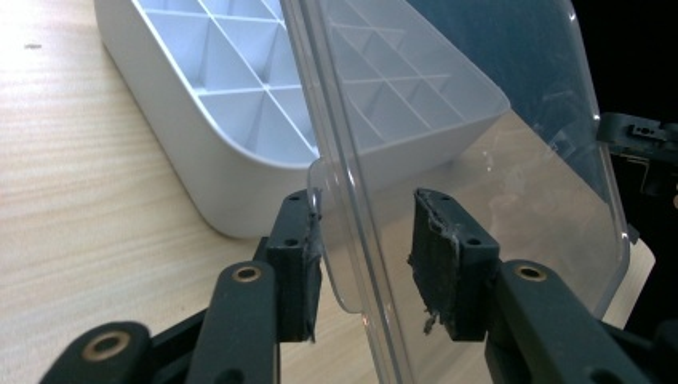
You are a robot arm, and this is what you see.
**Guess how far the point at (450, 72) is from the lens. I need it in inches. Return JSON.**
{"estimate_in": 7.1}

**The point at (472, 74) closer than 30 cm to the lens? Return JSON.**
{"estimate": true}

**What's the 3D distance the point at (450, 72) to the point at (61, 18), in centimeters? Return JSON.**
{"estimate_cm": 28.8}

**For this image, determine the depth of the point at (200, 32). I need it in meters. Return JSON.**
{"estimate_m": 0.251}

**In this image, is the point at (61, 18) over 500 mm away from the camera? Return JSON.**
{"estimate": false}

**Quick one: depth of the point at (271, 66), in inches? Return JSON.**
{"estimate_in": 12.2}

